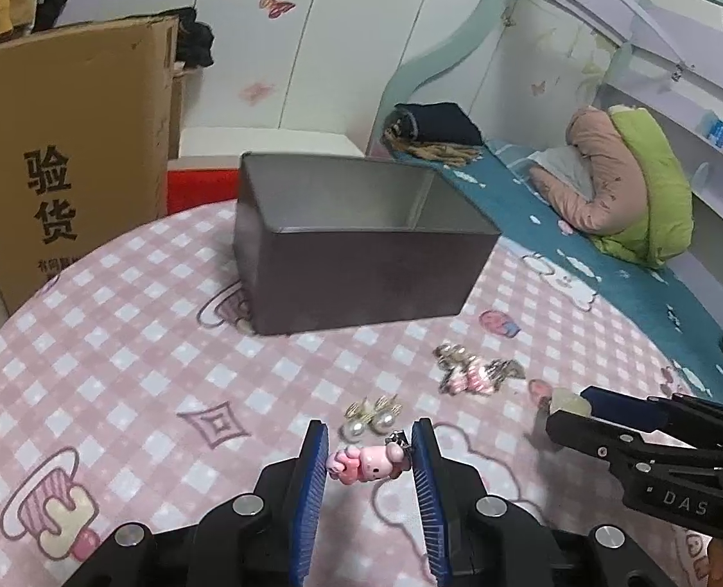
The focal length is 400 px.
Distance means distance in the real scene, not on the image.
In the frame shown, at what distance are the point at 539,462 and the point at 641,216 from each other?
139.3cm

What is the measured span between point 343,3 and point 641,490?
154.5 cm

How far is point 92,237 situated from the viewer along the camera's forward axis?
0.716 metres

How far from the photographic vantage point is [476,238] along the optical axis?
0.222 meters

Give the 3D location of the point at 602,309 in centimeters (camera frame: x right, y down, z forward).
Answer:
(23.5, 1.1, 33.8)

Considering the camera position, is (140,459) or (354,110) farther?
(354,110)

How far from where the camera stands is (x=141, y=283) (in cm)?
21.9

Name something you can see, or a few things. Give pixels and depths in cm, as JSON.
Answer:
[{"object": "small pink figure charm", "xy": [365, 464], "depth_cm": 12.1}, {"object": "cardboard box", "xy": [63, 172], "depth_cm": 59.7}]

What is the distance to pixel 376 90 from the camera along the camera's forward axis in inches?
56.74

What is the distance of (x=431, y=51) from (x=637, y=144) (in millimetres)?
873

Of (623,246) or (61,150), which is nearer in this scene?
(61,150)

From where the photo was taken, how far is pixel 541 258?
0.377 m

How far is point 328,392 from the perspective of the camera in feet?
0.636

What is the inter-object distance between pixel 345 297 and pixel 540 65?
186.9cm

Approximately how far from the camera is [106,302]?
0.200m

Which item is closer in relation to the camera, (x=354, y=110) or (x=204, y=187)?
(x=204, y=187)

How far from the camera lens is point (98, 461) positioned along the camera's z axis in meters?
0.133

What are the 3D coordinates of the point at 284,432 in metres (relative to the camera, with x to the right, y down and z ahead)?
(-0.035, 0.063, 0.171)
